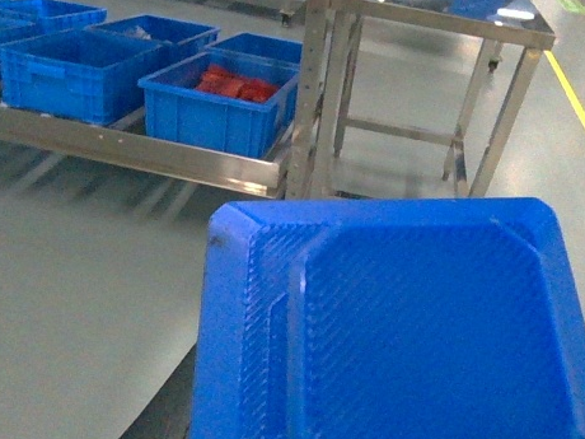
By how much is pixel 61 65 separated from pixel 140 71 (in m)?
0.254

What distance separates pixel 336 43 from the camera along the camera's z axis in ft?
4.217

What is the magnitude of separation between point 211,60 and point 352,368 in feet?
5.888

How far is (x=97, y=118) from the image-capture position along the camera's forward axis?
4.809 ft

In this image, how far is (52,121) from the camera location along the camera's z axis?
143.0 cm

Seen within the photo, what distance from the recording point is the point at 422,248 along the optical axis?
0.064 metres

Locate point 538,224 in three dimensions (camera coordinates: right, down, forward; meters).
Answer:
(0.031, 0.001, 0.064)

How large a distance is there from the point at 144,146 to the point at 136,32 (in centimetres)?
78.9

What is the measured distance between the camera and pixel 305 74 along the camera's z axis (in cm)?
132.3

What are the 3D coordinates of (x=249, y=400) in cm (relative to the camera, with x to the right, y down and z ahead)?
(-0.5, 2.2, 6.3)

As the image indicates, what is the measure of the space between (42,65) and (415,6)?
0.990 meters

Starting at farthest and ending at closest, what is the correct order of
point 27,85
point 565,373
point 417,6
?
point 27,85, point 417,6, point 565,373

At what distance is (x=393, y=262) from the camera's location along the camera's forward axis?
64mm

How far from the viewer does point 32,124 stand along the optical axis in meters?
1.448

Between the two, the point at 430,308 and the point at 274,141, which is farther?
the point at 274,141

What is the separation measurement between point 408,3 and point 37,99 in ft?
3.406

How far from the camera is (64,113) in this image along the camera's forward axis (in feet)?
4.843

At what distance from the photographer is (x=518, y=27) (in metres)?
1.187

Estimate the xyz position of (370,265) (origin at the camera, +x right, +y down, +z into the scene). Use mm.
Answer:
(10, 6, 64)

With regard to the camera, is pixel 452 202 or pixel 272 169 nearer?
pixel 452 202

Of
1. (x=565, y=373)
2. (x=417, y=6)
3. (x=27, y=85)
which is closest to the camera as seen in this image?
(x=565, y=373)

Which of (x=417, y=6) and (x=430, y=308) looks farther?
(x=417, y=6)

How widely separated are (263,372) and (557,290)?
37mm
